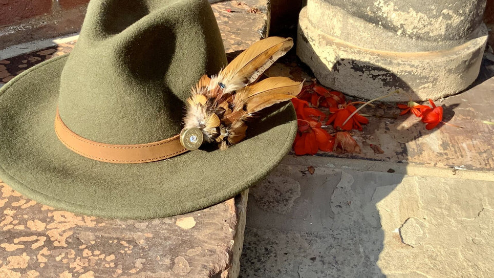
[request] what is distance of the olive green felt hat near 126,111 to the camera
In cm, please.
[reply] 74.6 centimetres
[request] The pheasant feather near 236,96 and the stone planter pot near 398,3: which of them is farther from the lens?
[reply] The stone planter pot
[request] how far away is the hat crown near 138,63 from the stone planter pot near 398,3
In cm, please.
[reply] 44.8 centimetres
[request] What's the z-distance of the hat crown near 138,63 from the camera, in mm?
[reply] 752 millimetres
